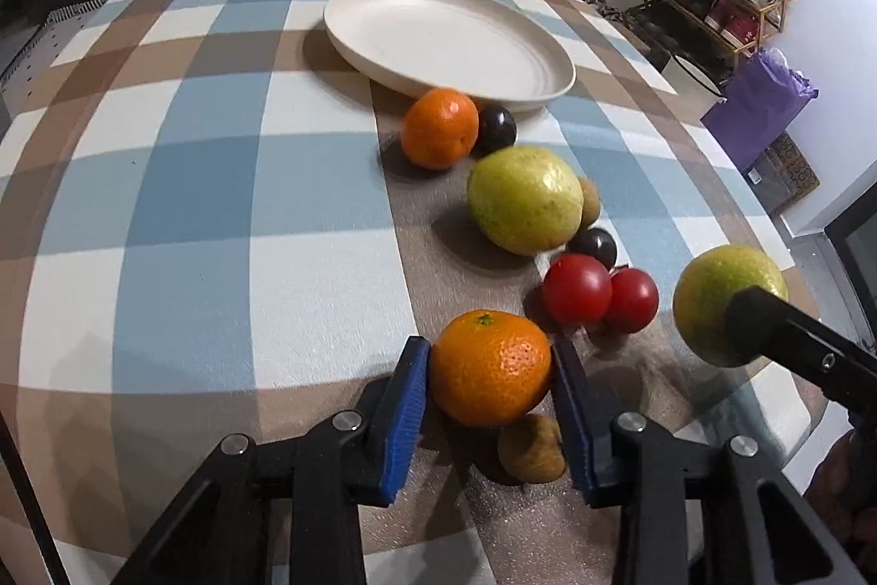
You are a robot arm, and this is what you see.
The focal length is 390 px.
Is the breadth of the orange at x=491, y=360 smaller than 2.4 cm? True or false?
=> false
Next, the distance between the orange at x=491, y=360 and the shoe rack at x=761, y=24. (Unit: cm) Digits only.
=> 166.4
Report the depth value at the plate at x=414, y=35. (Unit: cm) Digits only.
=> 26.8
